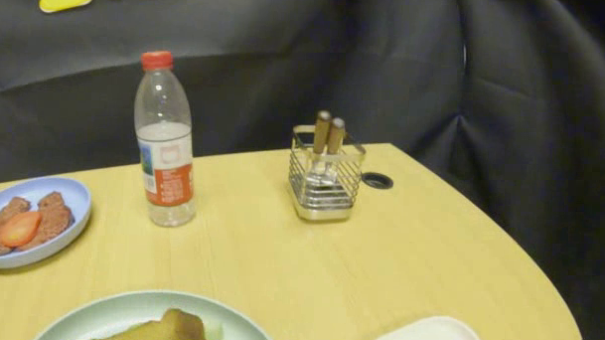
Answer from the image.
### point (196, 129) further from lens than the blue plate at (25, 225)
Yes

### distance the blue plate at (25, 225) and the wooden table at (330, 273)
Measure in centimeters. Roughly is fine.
The distance of the blue plate at (25, 225) from the wooden table at (330, 273) is about 37 centimeters.

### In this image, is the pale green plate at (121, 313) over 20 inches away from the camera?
No

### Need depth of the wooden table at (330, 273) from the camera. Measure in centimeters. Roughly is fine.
The wooden table at (330, 273) appears at a camera distance of 32 centimeters.

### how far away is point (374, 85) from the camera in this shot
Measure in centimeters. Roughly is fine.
Point (374, 85) sits 80 centimeters from the camera.

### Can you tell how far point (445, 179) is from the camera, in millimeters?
The distance from the camera to point (445, 179) is 950 millimeters.

